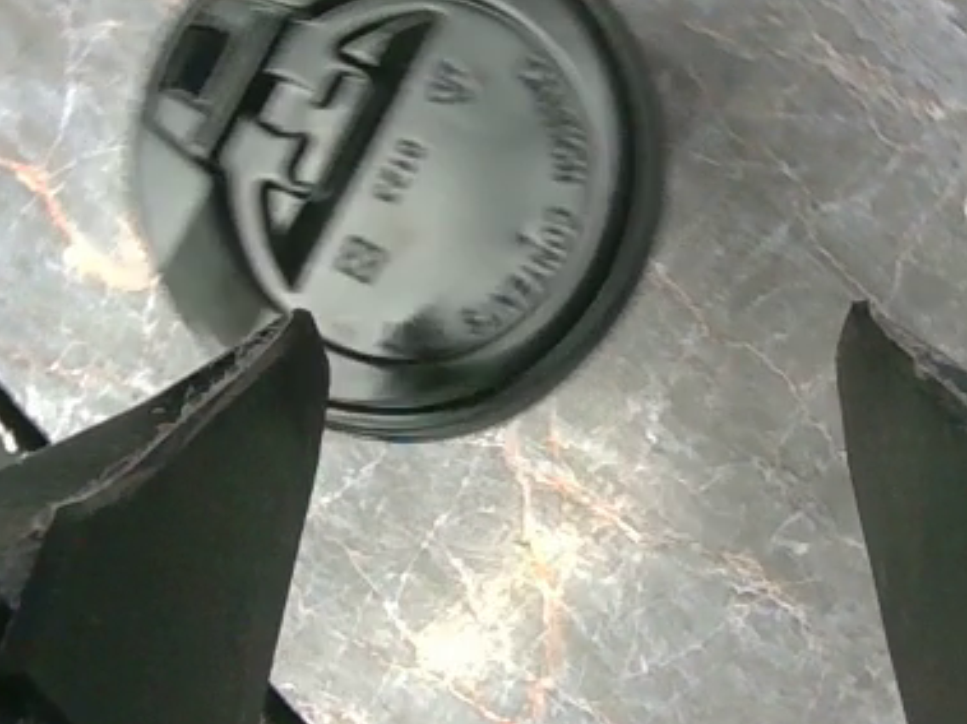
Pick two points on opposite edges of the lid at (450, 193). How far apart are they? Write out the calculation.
Real size: about 8.4 cm
Edges: (189, 9), (619, 311)
Apparent size = sqrt((619 - 189)^2 + (311 - 9)^2) = 525 px
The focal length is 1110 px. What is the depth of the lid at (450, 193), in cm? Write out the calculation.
Distance from the camera = focal length * real size / apparent size = 1110 * 8.4 / 525 = 17.8 cm
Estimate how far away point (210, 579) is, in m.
0.10
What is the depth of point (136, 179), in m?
0.18
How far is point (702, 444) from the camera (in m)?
0.28
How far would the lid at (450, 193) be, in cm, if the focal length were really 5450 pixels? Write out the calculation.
Distance from the camera = focal length * real size / apparent size = 5450 * 8.4 / 525 = 87.2 cm
